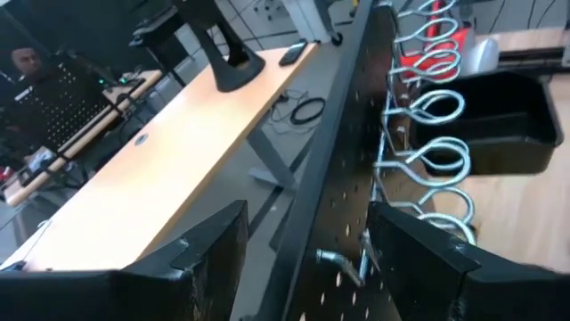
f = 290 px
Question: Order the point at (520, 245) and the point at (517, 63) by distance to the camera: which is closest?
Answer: point at (520, 245)

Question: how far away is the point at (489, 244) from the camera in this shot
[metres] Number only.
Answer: 0.457

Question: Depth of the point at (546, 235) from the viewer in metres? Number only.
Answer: 0.431

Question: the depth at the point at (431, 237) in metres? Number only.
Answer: 0.074

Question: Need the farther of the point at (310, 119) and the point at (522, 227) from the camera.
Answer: point at (310, 119)

